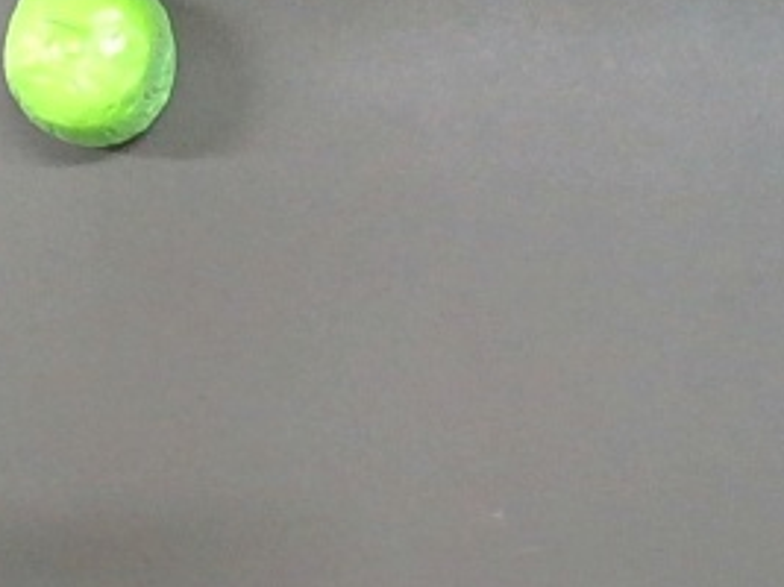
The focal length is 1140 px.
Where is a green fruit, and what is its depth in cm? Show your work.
Position in the image: (89, 60)
Opposite edges: (4, 57), (174, 57)
Size in pixels = 174 - 4 = 170 px
True size ≈ 7.3 cm
Depth = focal length · true size / size in pixels = 1140 · 7.3 / 170 = 49.0 cm
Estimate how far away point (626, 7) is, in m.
0.523
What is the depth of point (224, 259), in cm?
54.9
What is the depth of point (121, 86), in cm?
47.5
